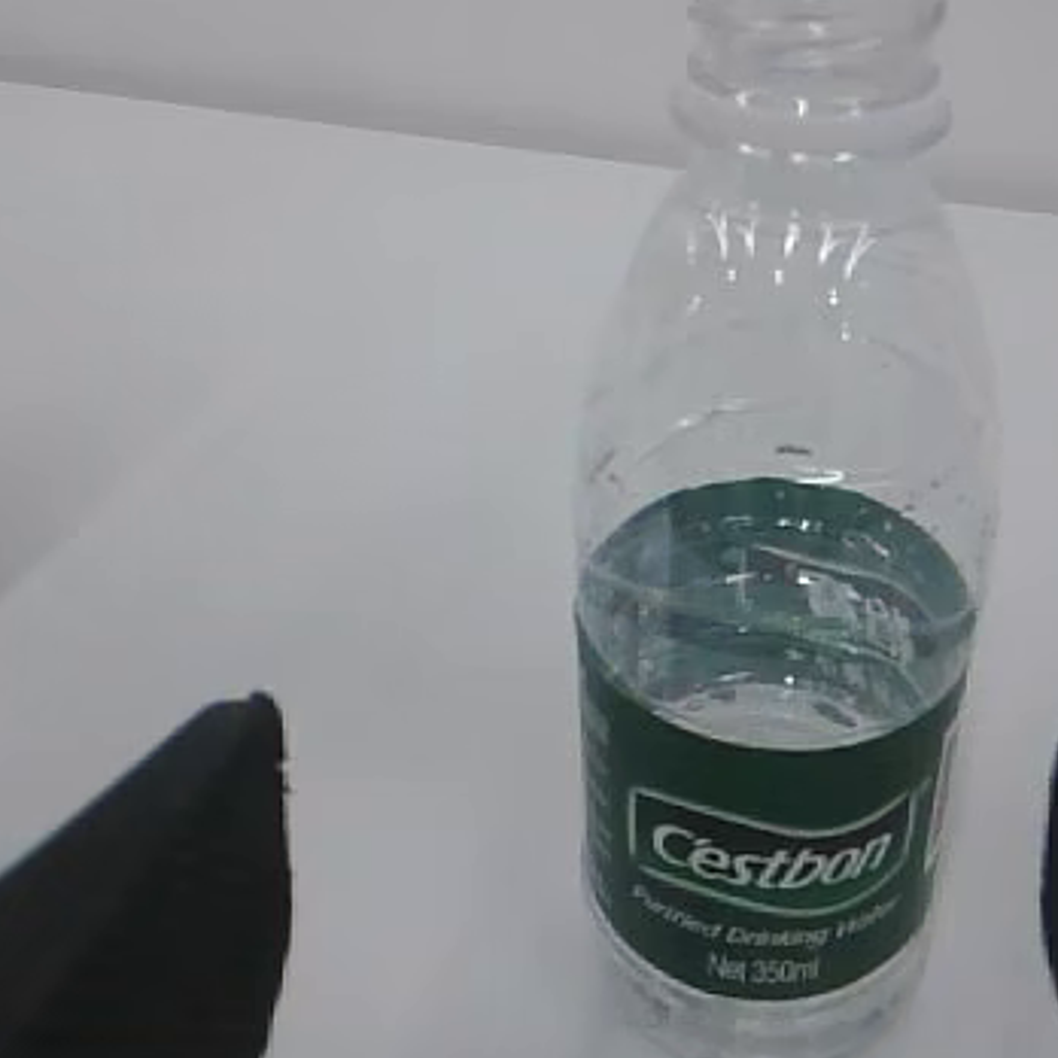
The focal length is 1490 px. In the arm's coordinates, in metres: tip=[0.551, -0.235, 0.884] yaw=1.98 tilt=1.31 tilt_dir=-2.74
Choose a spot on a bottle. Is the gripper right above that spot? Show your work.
Bottle: pixel (728, 764)
Spot straight below the gripper: below the image
Gap right in the image ≈ 0.013 m
Gap up in the image ≈ 0.051 m
Image right, in the arm's axes = (cos(yaw), sin(yaw)) = (cos(1.98), sin(1.98)) = (-0.398, 0.917)
Image up, in the arm's axes = (-sin(yaw), cos(yaw)) = (-0.917, -0.398)
Move = gap right × image right + gap up × image up = 0.013 × (-0.398, 0.917) + 0.051 × (-0.917, -0.398) = (-0.052, -0.008) m
Target = tip + move = (0.551, -0.235) + (-0.052, -0.008) = (0.499, -0.243) m
Length of the move = √((-0.052)² + (-0.008)²) = 0.053 m
Lined up (within 0.02 m)? 0.053 ≥ 0.02, so no
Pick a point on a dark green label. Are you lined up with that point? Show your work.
Dark green label: pixel (761, 871)
Spot straight below the gripper: below the image
Gap right in the image ≈ 0.019 m
Gap up in the image ≈ 0.047 m
Image right, in the arm's axes = (cos(yaw), sin(yaw)) = (cos(1.98), sin(1.98)) = (-0.398, 0.917)
Image up, in the arm's axes = (-sin(yaw), cos(yaw)) = (-0.917, -0.398)
Move = gap right × image right + gap up × image up = 0.019 × (-0.398, 0.917) + 0.047 × (-0.917, -0.398) = (-0.051, -0.001) m
Target = tip + move = (0.551, -0.235) + (-0.051, -0.001) = (0.500, -0.236) m
Length of the move = √((-0.051)² + (-0.001)²) = 0.051 m
Lined up (within 0.02 m)? 0.051 ≥ 0.02, so no
